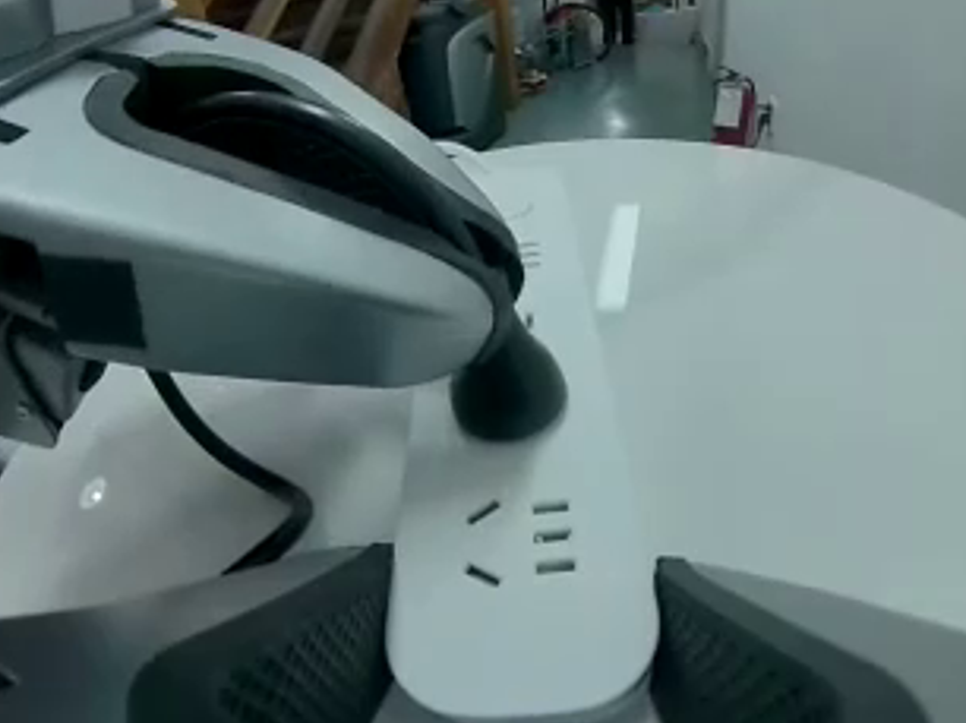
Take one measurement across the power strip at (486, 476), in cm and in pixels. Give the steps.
Real size ≈ 4.9 cm
Edge pixels: (405, 476), (626, 476)
Size in the image = 626 - 405 = 221 px
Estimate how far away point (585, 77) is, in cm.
323.2
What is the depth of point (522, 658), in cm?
7.5
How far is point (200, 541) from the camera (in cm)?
13.5
